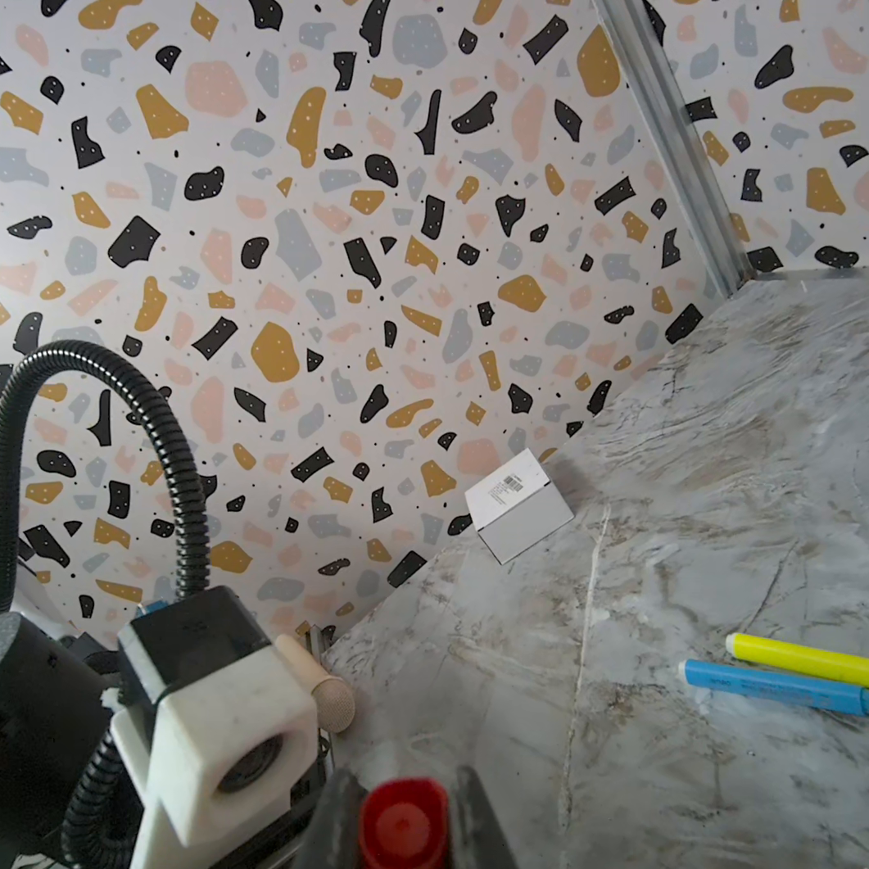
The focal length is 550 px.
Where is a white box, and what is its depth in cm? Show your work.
Location: (518, 504)
Edges: (478, 532), (552, 481)
Size in pixels = √((552 − 478)² + (532 − 481)²) = 90 px
Physical size ≈ 8.9 cm
Distance = focal length × physical size ÷ size in pixels = 550 × 8.9 ÷ 90 = 54.4 cm
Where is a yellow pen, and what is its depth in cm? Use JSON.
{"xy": [854, 669], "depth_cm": 30.3}
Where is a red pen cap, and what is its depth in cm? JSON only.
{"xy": [404, 837], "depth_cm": 7.6}
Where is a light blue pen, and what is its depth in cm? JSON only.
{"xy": [794, 685], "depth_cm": 31.5}
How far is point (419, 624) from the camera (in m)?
0.611
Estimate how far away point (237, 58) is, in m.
0.586
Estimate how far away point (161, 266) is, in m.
0.621
